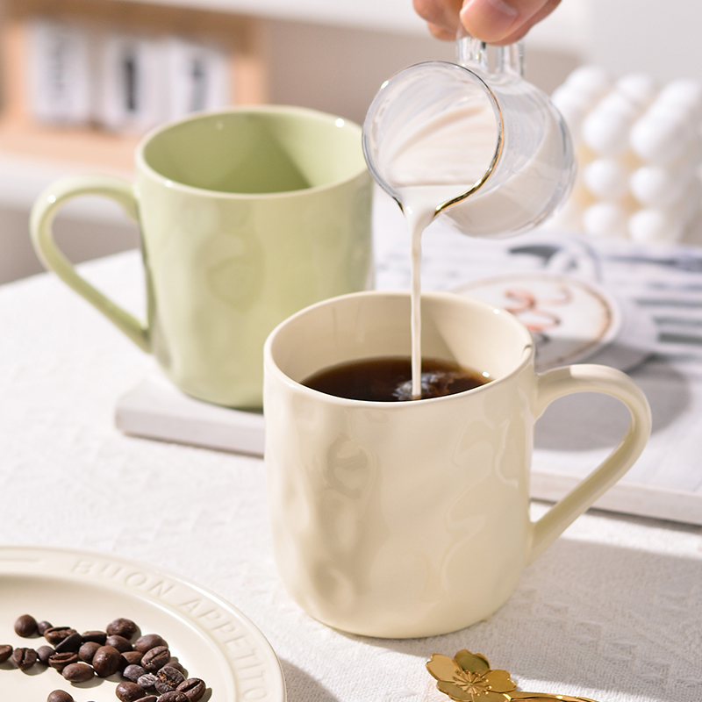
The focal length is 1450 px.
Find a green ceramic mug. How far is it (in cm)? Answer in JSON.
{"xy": [231, 237], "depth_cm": 54.9}
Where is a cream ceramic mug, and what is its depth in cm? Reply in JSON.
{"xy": [417, 466], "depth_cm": 43.9}
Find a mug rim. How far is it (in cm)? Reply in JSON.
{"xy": [397, 406], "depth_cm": 43.1}
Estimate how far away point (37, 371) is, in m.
0.63
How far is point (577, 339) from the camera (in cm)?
61.4
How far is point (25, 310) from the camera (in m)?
0.68
